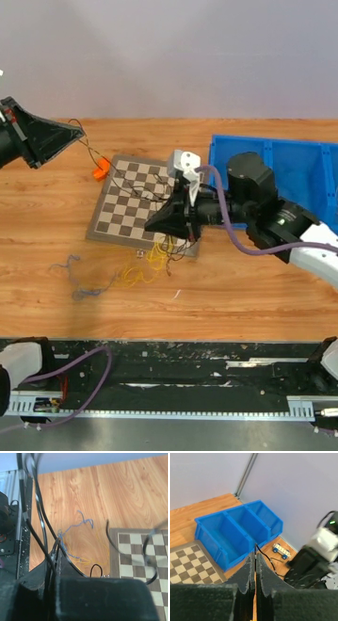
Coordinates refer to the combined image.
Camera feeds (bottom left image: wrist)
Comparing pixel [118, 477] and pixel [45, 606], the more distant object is pixel [118, 477].
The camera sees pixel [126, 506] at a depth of 53.3 cm.
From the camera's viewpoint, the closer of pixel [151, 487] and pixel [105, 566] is pixel [105, 566].
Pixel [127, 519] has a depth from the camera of 50.7 cm.
